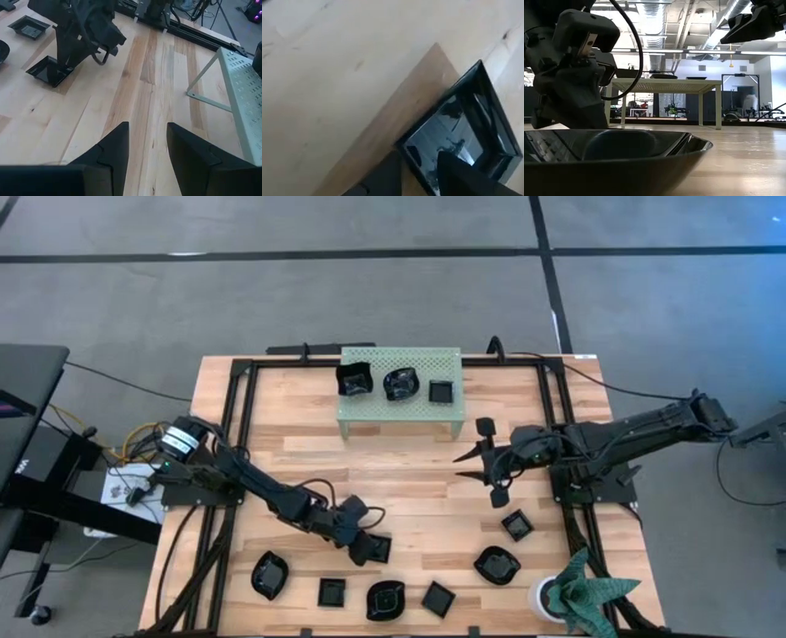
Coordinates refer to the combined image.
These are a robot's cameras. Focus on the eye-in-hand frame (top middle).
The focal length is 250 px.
The left-right offset of the square plate at pixel (462, 137) with respect to the end effector is two centimetres right.
Looking down the gripper's axis, the fingertips are behind the square plate at pixel (462, 137) by two centimetres.
